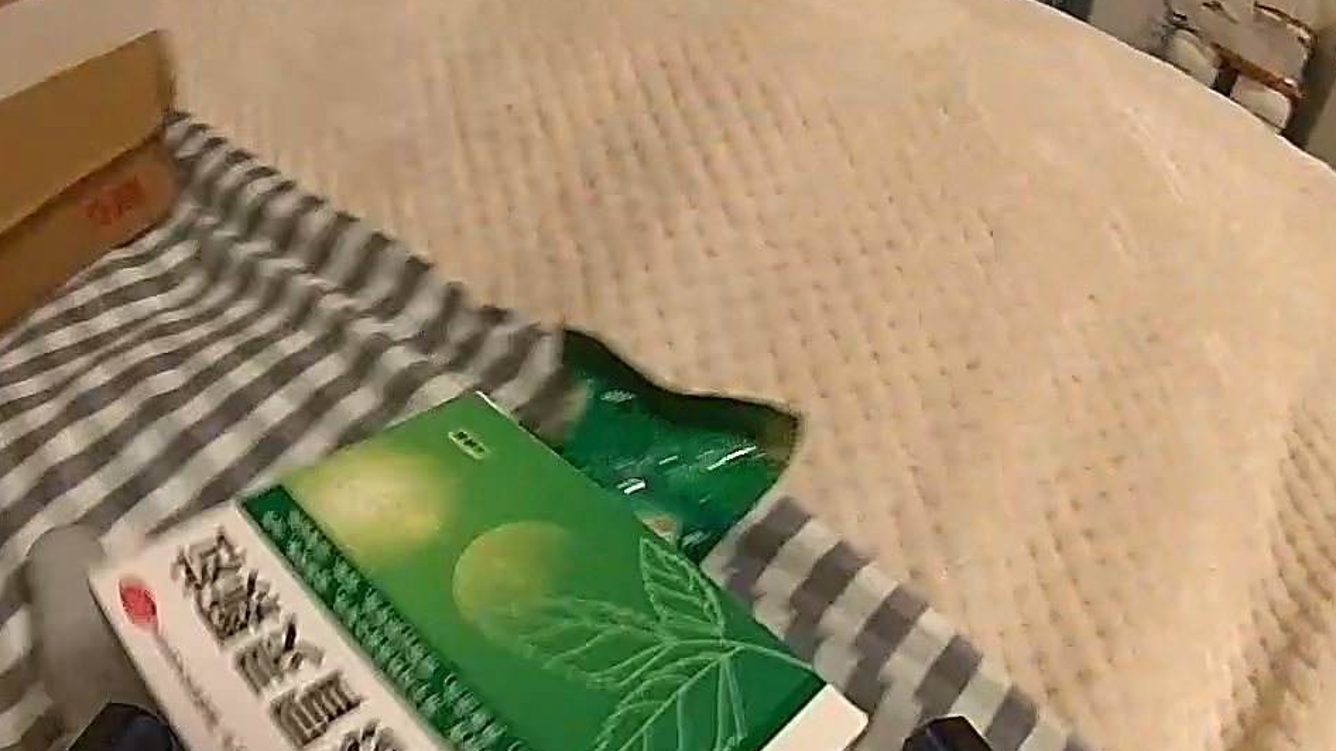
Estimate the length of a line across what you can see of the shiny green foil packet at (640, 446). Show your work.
Real size ≈ 5.1 cm
Edge pixels: (563, 418), (764, 493)
Size in pixels = √((764 − 563)² + (493 − 418)²) = 215 px
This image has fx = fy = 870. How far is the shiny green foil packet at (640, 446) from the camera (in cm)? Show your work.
Depth = focal length × real size / size in pixels = 870 × 5.1 / 215 = 20.6 cm
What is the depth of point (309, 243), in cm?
29.7
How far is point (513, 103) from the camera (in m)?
0.31
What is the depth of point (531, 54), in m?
0.32
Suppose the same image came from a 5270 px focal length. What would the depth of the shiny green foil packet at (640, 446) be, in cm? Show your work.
Depth = focal length × real size / size in pixels = 5270 × 5.1 / 215 = 125.0 cm
